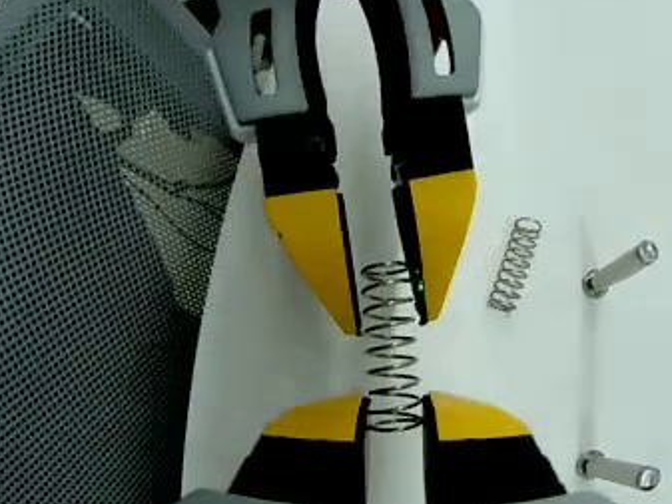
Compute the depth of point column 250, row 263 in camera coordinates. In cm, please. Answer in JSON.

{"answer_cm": 23}

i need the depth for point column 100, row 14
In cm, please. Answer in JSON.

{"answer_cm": 17}

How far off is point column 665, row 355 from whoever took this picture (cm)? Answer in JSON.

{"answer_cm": 18}

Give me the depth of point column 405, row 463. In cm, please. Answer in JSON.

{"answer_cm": 19}

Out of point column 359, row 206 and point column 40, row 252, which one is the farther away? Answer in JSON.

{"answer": "point column 359, row 206"}

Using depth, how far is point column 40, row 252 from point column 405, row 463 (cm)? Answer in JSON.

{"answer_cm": 20}

